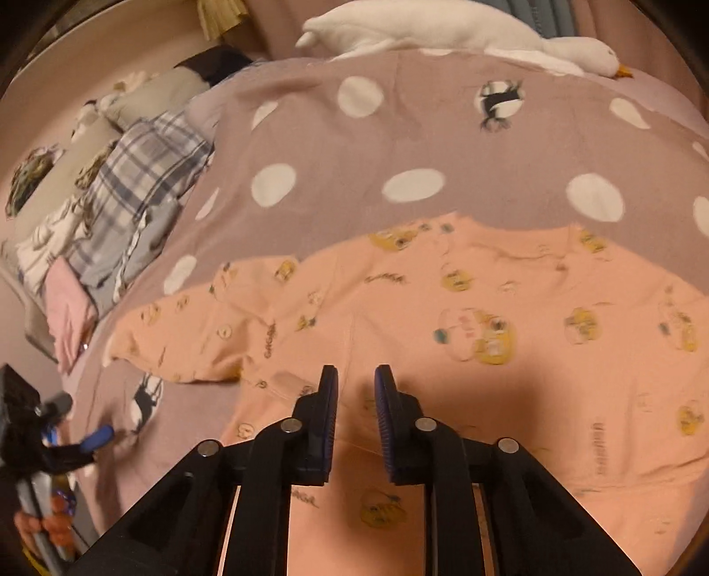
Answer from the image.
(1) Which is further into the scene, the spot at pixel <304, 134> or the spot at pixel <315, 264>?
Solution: The spot at pixel <304, 134>.
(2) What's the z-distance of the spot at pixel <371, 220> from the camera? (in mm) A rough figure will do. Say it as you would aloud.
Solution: Two hundred fifty-seven millimetres.
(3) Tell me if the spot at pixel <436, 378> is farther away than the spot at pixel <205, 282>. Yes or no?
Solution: No.
